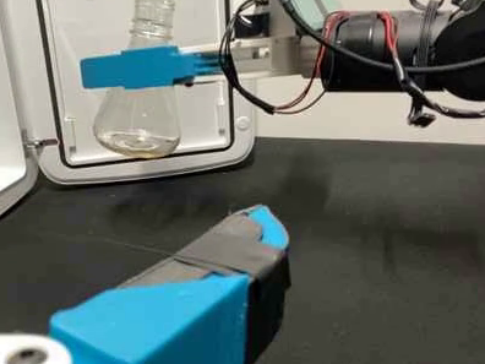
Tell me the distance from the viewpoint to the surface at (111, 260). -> Close to 48.5 centimetres.
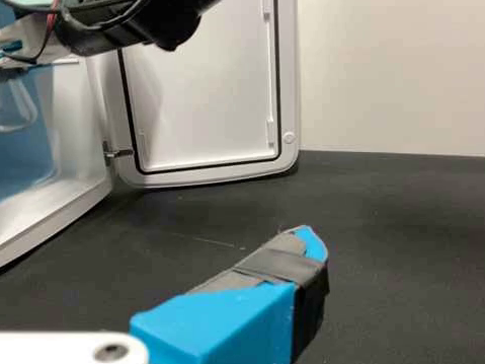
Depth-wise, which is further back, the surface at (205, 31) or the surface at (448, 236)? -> the surface at (205, 31)
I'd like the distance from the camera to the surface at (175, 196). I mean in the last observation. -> Estimated at 63.3 centimetres.
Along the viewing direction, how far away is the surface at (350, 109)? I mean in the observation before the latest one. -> Close to 79.1 centimetres.
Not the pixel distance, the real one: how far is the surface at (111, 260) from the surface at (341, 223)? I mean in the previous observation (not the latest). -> It's about 22.3 centimetres.
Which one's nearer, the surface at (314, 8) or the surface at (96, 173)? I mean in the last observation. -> the surface at (96, 173)
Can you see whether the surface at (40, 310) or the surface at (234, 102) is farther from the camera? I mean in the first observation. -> I'd go with the surface at (234, 102).
